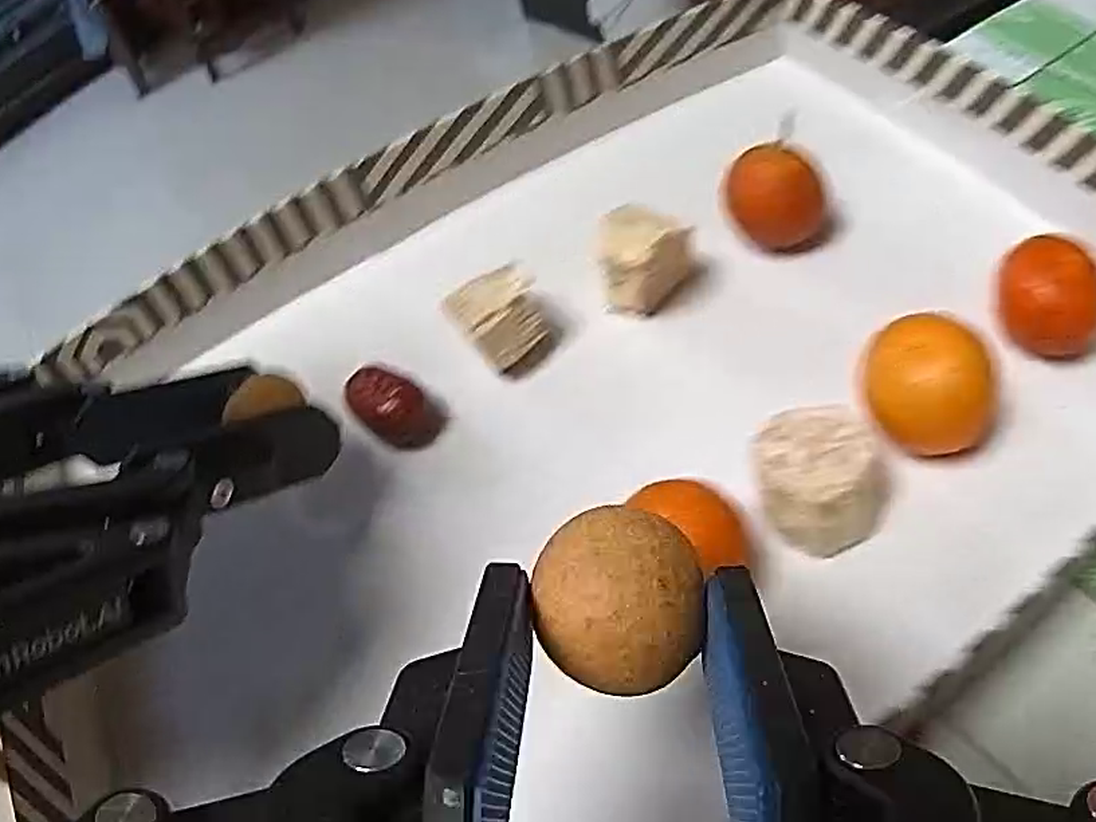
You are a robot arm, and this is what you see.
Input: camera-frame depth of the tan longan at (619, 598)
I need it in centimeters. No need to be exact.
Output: 11
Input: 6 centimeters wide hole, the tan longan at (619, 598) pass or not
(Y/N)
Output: Y
